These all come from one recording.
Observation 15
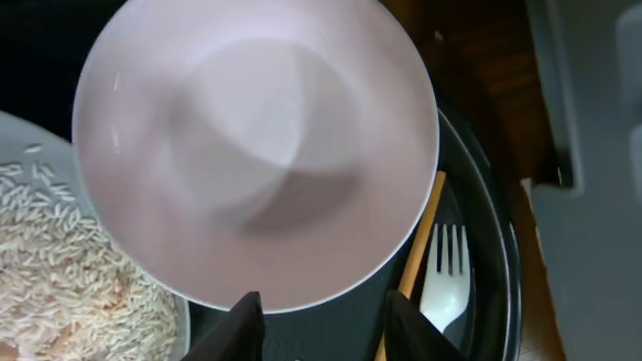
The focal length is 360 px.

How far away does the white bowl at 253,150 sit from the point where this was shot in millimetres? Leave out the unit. 163
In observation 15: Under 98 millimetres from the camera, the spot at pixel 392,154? no
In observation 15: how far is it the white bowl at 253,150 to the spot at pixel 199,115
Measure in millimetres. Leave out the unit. 28
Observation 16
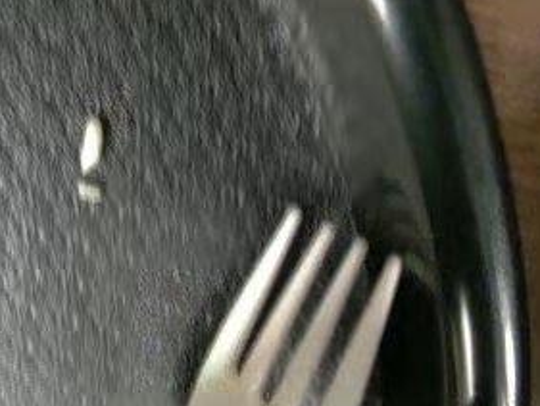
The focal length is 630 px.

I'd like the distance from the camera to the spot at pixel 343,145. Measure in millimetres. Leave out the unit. 81
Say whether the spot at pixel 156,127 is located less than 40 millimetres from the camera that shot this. no
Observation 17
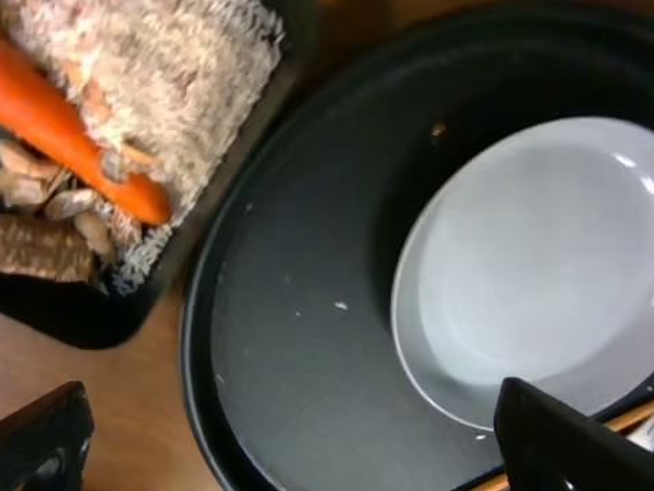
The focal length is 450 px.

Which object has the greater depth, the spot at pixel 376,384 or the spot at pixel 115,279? spot at pixel 376,384
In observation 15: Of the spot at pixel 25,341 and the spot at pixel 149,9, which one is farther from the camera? spot at pixel 25,341
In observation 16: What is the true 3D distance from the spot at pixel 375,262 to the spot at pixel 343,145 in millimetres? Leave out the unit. 17
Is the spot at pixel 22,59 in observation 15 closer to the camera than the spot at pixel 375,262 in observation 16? no
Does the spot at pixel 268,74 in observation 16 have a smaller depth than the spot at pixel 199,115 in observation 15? yes
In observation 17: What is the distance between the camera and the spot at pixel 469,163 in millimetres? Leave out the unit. 231
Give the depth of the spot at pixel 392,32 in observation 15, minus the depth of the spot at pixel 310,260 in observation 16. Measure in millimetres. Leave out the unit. 31
